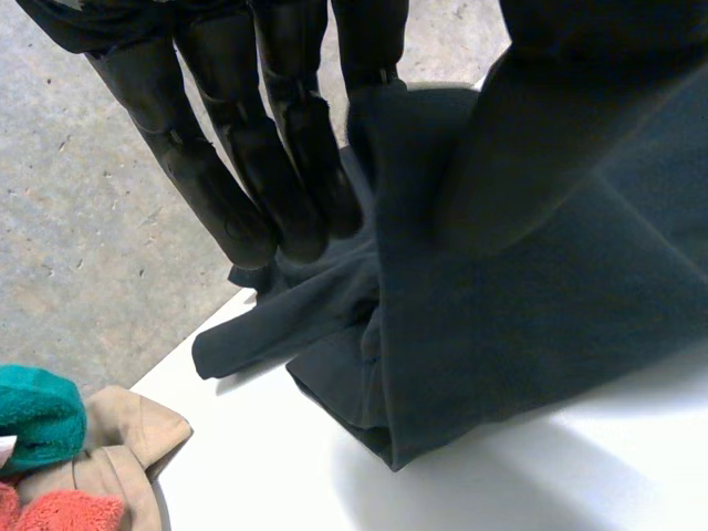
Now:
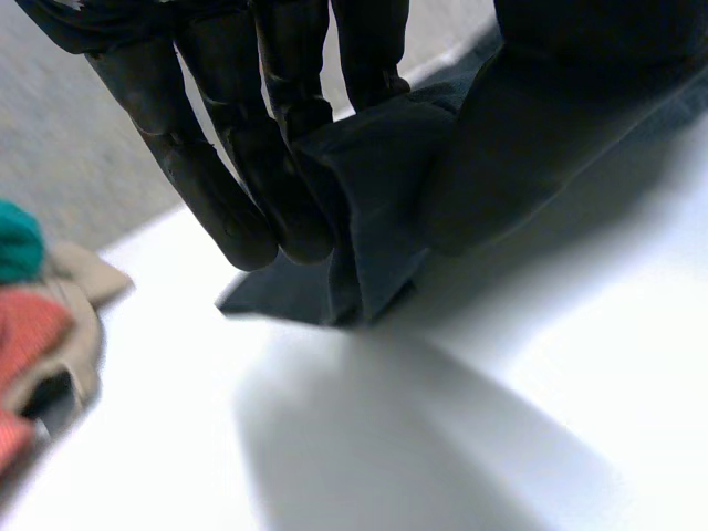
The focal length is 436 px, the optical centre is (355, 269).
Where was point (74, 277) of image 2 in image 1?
[123, 435]
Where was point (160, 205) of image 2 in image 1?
[203, 310]
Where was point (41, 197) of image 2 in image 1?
[78, 328]
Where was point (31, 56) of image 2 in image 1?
[51, 185]
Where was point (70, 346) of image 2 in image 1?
out of view
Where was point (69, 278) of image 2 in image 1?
[117, 439]
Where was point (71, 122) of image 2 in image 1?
[99, 242]
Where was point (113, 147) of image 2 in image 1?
[145, 259]
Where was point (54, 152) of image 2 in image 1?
[86, 277]
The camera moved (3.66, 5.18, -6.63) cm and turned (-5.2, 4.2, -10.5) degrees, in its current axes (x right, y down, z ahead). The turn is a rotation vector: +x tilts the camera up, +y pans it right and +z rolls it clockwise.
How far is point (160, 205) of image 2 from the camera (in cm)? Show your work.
Match in image 1: (203, 310)
Lens distortion: small
With the camera's turn undone = (203, 310) rotated by (5.2, -4.2, 10.5) degrees = (165, 239)
Disparity in y = 239 - 205 = 34 px
Pixels from centre = 239 - 269 = -30 px
Depth = (focal length * move down - pixels from centre * move ahead) / disparity = (436 * 5.18 - (-30) * (-6.63)) / 34 = (2258.48 - 198.9) / 34 = 2059.58 / 34 = 60.6 cm
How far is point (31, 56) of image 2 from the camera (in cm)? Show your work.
Match in image 1: (51, 185)
Lens distortion: small
With the camera's turn undone = (51, 185) rotated by (5.2, -4.2, 10.5) degrees = (18, 75)
Disparity in y = 75 - 56 = 19 px
Pixels from centre = 75 - 269 = -194 px
Depth = (focal length * move down - pixels from centre * move ahead) / disparity = (436 * 5.18 - (-194) * (-6.63)) / 19 = (2258.48 - 1286.22) / 19 = 972.26 / 19 = 51.2 cm
